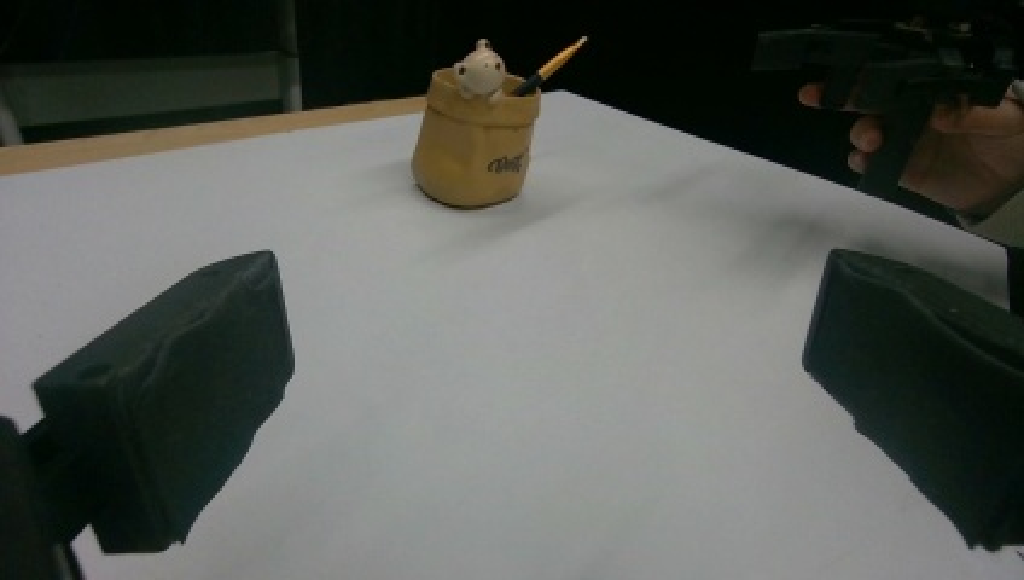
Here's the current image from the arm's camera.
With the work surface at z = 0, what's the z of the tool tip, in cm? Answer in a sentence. I'd estimate 11 cm.
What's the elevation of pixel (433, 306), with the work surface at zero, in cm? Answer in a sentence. It's 0 cm up.
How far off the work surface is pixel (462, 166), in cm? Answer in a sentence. It's 3 cm up.
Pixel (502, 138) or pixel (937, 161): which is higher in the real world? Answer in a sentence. It's pixel (937, 161).
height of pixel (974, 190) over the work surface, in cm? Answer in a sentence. Its height is 7 cm.
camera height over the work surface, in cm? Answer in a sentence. The camera is at 16 cm.
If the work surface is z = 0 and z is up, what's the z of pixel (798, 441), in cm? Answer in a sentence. It's 0 cm up.
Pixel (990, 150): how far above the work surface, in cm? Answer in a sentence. Its height is 10 cm.
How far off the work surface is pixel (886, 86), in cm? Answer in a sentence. Its height is 13 cm.
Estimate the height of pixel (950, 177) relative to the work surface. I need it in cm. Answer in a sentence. Its height is 8 cm.
